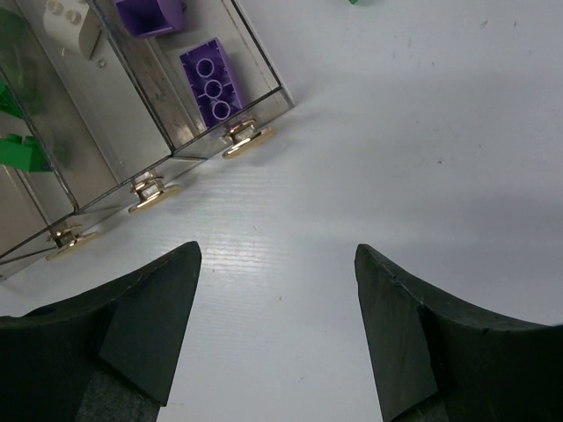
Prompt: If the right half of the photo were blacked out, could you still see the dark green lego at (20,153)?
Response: Yes.

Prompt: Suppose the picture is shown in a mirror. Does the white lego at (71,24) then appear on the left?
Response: No.

